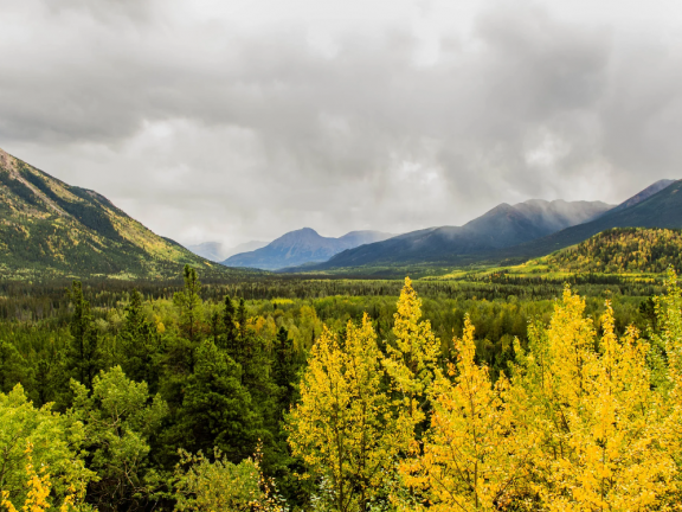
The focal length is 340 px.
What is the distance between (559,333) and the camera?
19.7 metres

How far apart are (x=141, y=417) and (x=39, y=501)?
22507 mm

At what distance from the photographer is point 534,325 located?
2702cm

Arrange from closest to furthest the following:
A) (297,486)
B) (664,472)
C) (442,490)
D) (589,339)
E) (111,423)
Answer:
(664,472)
(442,490)
(589,339)
(111,423)
(297,486)

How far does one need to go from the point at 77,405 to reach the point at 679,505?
115ft

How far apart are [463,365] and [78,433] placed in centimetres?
2320

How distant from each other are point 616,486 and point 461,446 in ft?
15.3

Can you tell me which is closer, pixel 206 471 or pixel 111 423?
pixel 206 471

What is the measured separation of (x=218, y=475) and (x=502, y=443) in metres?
12.8

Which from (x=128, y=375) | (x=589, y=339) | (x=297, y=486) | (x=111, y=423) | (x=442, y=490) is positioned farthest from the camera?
(x=128, y=375)

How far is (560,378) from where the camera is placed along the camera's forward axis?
1986 cm

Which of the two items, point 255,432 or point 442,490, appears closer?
point 442,490

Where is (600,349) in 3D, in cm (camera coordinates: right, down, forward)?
(1559, 565, 2129)

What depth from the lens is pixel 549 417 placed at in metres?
18.7

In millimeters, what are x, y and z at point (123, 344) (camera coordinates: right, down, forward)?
(-23594, 9638, 36386)

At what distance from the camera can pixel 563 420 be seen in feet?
59.9

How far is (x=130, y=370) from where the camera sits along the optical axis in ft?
118

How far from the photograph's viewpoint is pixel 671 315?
2014 cm

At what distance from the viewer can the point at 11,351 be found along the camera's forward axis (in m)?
40.1

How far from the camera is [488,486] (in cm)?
1214

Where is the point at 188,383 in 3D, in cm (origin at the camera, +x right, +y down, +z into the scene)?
(-1329, 1113, 2941)

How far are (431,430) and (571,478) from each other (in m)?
7.25

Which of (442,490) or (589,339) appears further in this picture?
(589,339)
